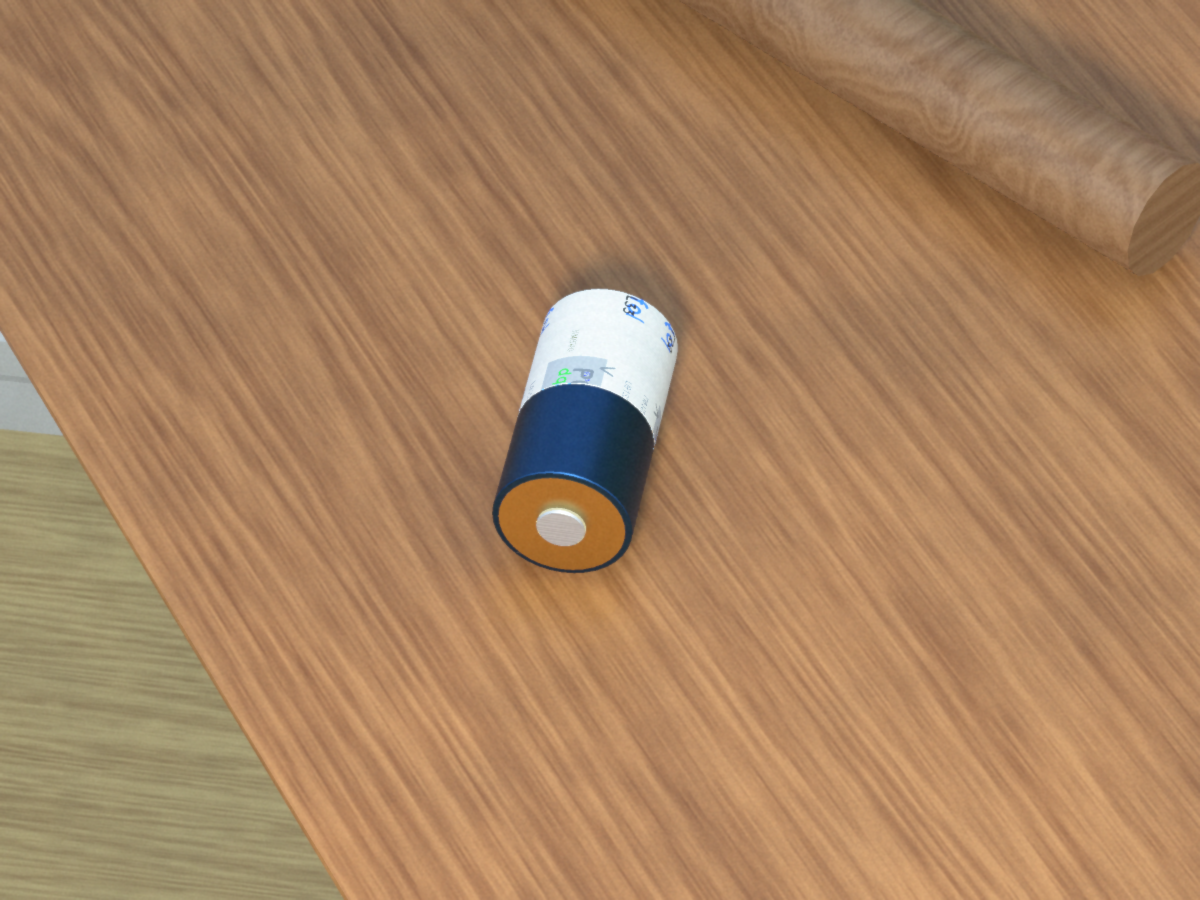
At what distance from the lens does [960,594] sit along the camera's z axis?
86.2cm

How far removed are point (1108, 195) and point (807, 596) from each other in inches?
4.25

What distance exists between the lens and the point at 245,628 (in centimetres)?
85.5

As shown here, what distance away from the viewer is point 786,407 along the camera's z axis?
0.897 m

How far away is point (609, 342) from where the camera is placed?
0.872 m

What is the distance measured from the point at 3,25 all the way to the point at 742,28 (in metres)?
0.154

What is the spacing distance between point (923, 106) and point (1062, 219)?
3.7 centimetres

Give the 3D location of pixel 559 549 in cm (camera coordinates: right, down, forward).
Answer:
(-0.7, 1.8, 86.1)

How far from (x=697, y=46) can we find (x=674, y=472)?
0.125m

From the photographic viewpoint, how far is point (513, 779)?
830 millimetres

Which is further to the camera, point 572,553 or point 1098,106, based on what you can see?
point 1098,106

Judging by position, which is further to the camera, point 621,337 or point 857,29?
point 857,29

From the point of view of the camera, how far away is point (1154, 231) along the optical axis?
914 mm

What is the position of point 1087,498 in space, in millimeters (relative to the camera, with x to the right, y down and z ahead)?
(91, 9, 880)

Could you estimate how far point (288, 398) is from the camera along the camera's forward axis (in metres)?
0.898

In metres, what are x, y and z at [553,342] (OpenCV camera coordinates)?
(-0.009, -0.020, 0.876)

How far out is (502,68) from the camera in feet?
3.175

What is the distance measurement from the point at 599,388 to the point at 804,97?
0.403 ft

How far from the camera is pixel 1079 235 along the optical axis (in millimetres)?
919

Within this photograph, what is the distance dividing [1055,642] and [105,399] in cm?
18.8

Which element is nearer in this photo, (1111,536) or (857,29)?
(1111,536)
